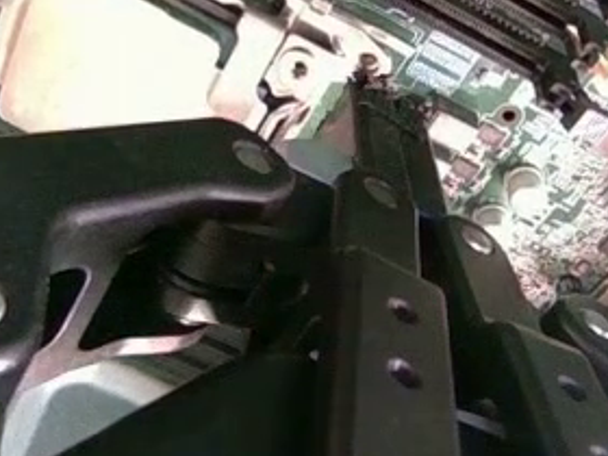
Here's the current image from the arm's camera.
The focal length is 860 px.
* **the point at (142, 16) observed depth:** 168 mm.
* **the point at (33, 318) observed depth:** 75 mm.
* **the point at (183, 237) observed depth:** 110 mm.
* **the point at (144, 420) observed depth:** 76 mm.
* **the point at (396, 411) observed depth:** 78 mm.
